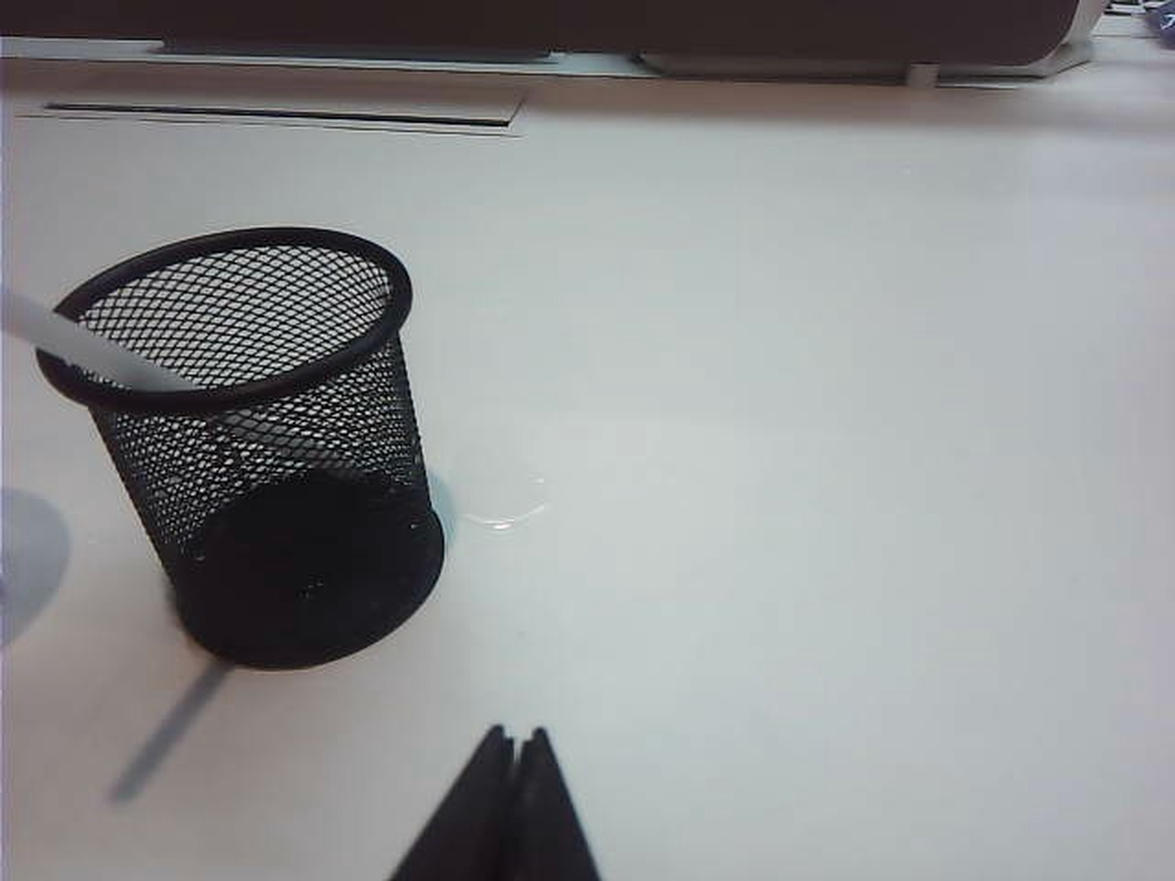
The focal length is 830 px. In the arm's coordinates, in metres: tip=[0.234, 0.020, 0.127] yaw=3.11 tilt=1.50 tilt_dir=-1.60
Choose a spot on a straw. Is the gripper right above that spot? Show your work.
Straw: at (72, 351)
Going straight down, the gripper lands: below the picture
Offset right in the picture ≈ -0.098 m
Offset up in the picture ≈ 0.088 m
Picture right, in the arm's axes = (cos(yaw), sin(yaw)) = (cos(3.11), sin(3.11)) = (-1.000, 0.032)
Picture up, in the arm's axes = (-sin(yaw), cos(yaw)) = (-0.032, -1.000)
Move = offset right × picture right + offset up × picture up = -0.098 × (-1.000, 0.032) + 0.088 × (-0.032, -1.000) = (0.095, -0.091) m
Target = tip + move = (0.234, 0.020) + (0.095, -0.091) = (0.329, -0.071) m
Distance to move = √(0.095² + (-0.091)²) = 0.132 m
Lined up (within 0.02 m)? 0.132 ≥ 0.02, so no
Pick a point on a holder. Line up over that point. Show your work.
Holder: at (257, 459)
Going straight down, the gripper lands: below the picture
Offset right in the picture ≈ -0.076 m
Offset up in the picture ≈ 0.108 m
Picture right, in the arm's axes = (cos(yaw), sin(yaw)) = (cos(3.11), sin(3.11)) = (-1.000, 0.032)
Picture up, in the arm's axes = (-sin(yaw), cos(yaw)) = (-0.032, -1.000)
Move = offset right × picture right + offset up × picture up = -0.076 × (-1.000, 0.032) + 0.108 × (-0.032, -1.000) = (0.073, -0.110) m
Target = tip + move = (0.234, 0.020) + (0.073, -0.110) = (0.307, -0.090) m
Distance to move = √(0.073² + (-0.110)²) = 0.132 m
Lined up to begin with (within 0.02 m)? 0.132 ≥ 0.02, so no
